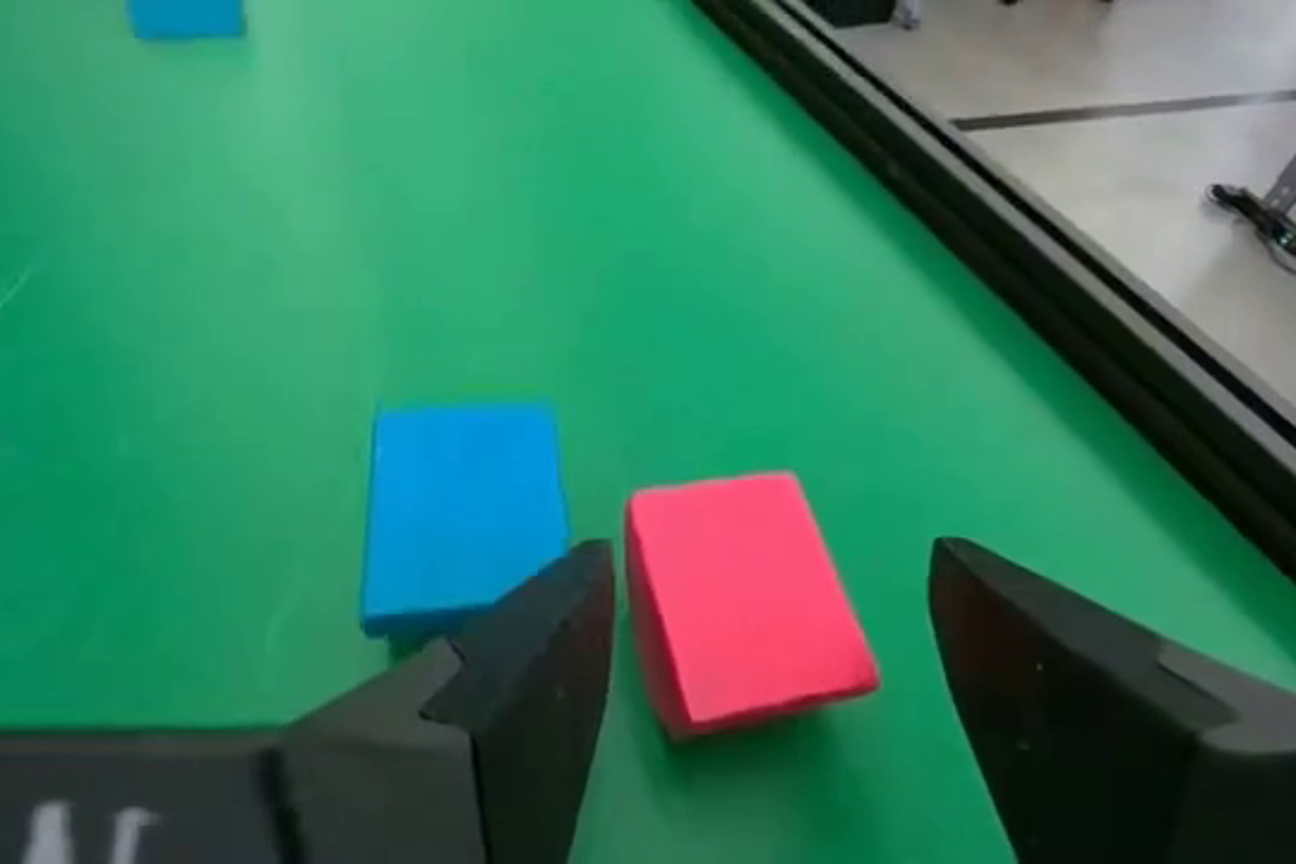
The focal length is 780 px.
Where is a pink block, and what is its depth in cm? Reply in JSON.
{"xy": [740, 598], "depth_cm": 11.2}
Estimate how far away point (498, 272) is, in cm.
19.2
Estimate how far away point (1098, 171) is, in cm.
208.0
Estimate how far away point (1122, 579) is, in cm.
15.4
